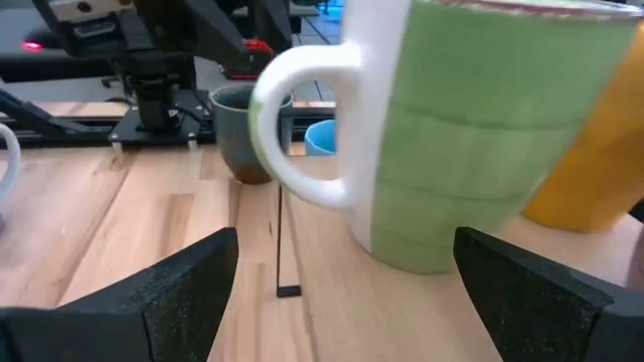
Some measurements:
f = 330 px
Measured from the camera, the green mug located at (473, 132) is 0.094 meters away.
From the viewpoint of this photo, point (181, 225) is 0.365 meters away.
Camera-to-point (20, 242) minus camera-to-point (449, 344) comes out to 0.210 meters.
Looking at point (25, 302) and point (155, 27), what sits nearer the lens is point (155, 27).
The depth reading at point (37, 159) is 0.453 meters.
